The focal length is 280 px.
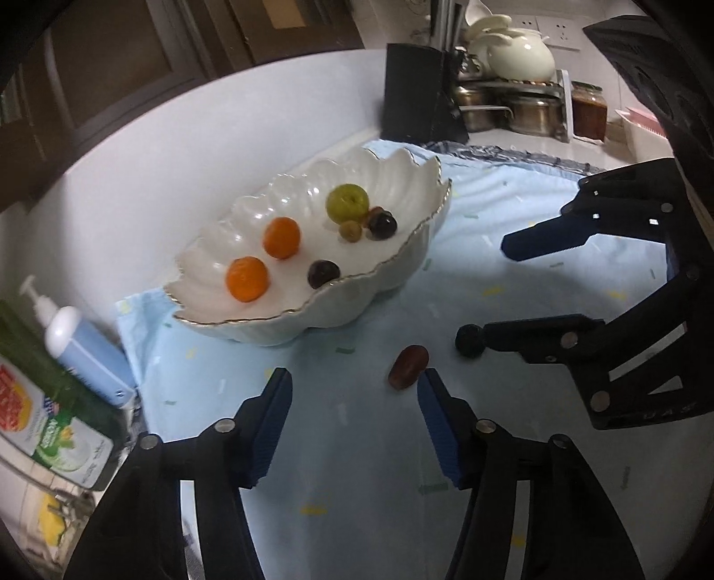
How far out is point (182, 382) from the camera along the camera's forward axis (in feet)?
0.717

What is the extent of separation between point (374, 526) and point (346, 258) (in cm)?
22.3

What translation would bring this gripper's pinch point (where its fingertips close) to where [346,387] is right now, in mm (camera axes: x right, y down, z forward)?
(-4, 20, 42)

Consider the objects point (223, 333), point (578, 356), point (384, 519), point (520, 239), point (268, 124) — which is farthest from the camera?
point (268, 124)

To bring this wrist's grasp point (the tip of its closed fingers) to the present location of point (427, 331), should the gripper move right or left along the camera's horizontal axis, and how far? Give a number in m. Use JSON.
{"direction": "right", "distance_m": 0.052}

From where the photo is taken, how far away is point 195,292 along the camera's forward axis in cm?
23.5

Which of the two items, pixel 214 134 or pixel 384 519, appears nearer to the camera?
pixel 384 519

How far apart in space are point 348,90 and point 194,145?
333 mm

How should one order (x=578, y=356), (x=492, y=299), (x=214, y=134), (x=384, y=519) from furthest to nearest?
(x=214, y=134), (x=492, y=299), (x=384, y=519), (x=578, y=356)

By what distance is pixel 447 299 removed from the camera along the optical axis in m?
0.198

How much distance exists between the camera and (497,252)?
21.6cm

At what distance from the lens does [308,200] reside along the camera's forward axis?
0.342 meters

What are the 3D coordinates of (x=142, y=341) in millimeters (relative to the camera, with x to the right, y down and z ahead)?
(-241, 43, 242)

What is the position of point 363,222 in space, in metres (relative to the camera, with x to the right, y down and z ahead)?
(0.011, -0.086, 0.283)

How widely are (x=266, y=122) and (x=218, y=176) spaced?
114 mm

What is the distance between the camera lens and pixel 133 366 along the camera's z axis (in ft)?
0.737

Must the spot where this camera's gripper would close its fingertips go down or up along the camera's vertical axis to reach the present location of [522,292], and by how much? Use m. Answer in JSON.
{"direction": "up", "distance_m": 0.043}

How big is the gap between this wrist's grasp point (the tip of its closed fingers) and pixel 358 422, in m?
0.043

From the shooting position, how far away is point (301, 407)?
17.1cm

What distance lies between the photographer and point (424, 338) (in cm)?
18.1

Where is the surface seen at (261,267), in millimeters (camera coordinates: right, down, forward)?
(-91, -35, 258)

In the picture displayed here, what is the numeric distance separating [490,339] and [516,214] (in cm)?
20.1

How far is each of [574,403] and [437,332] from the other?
106 millimetres

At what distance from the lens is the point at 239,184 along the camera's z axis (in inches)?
13.21

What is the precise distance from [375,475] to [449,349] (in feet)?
0.302

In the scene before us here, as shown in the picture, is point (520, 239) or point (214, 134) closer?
point (520, 239)

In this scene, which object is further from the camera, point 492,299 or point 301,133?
point 301,133
